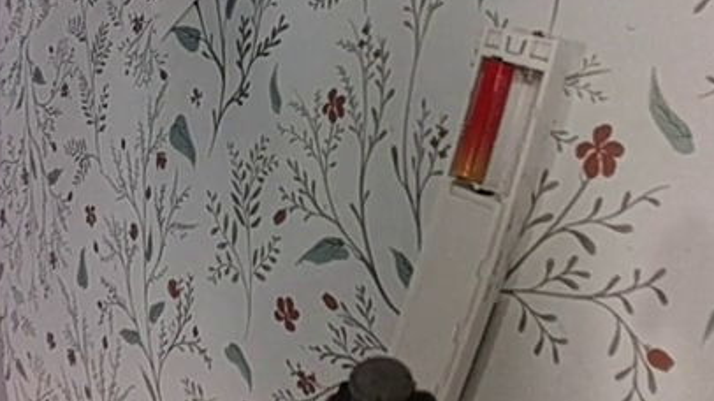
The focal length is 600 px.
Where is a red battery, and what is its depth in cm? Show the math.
Pixel: (496, 74)
Edge pixels: (466, 182), (500, 60)
Apparent size = √((500 − 466)² + (182 − 60)²) = 127 px
Physical size ≈ 4.4 cm
Depth = focal length × physical size / apparent size = 600 × 4.4 / 127 = 20.8 cm
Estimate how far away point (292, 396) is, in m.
0.276
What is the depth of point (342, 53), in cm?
27.5
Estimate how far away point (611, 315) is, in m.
0.195
